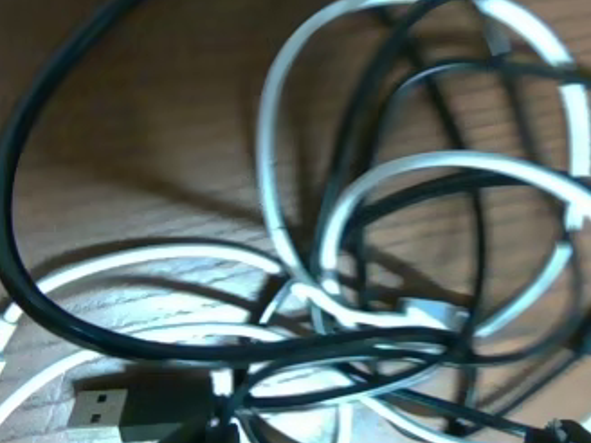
[request] Roughly how far is point <145, 260> from point <166, 400> in the actual scene? Measure in inches.
[reply] 1.5
[request] the depth at point <166, 400>? Measure in inches.
[reply] 6.1
[request] how far is it point <202, 38> to point <242, 278>
Measure in inches.
[reply] 2.3
[request] Estimate how far from the lens point <240, 206> is. Measure in inches.
[reply] 6.0
[request] Point <145, 260> — depth? Measure in inches.
[reply] 5.9
